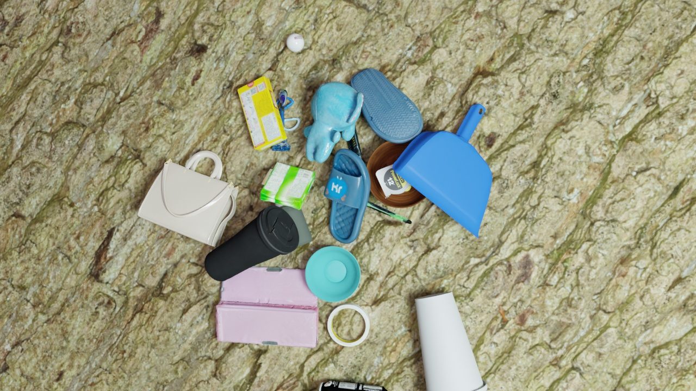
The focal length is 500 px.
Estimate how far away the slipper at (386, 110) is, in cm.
107.5
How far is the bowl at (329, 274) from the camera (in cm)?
110.6
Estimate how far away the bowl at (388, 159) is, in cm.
107.9
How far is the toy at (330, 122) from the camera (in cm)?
106.6
